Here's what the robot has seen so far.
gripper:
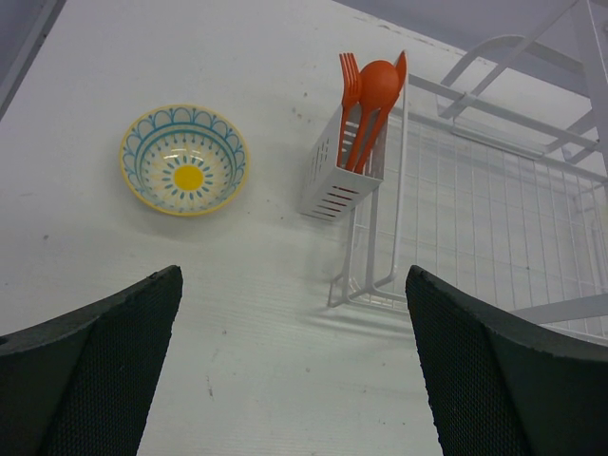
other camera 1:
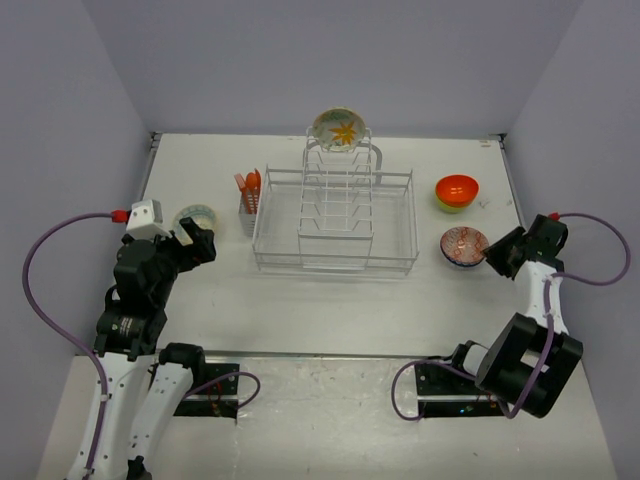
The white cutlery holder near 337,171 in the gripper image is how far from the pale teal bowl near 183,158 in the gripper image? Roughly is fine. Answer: Roughly 0.18m in a straight line.
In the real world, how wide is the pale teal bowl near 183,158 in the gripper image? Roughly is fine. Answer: Around 0.12m across.
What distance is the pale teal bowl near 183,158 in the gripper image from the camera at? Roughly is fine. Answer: About 0.40m from the camera.
